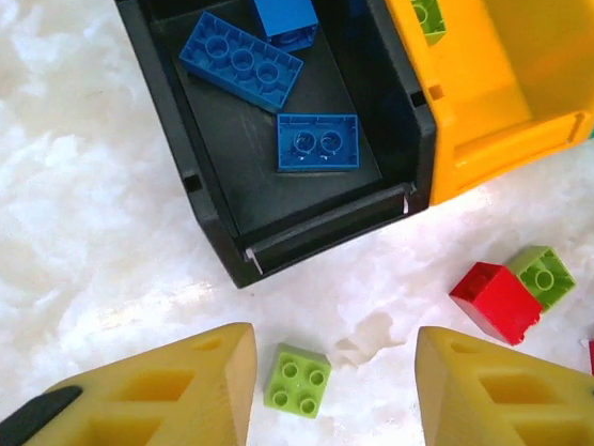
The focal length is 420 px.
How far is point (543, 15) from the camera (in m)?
0.259
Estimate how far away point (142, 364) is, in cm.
7.1
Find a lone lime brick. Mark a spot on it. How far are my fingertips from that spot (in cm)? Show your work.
Where the fingertips would meet: at (336, 346), depth ≈ 9.4 cm
Lone lime brick: at (298, 380), depth ≈ 23.9 cm
Ahead = object depth - fingertip depth = 23.9 - 9.4 = 14.5 cm
Right of the fingertips ≈ -2.0 cm
Down from the fingertips ≈ 7.3 cm
Total distance = √(ahead² + right² + down²) = √(14.5² + (-2.0)² + 7.3²) = 16.4 cm
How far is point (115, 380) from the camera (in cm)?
6.6
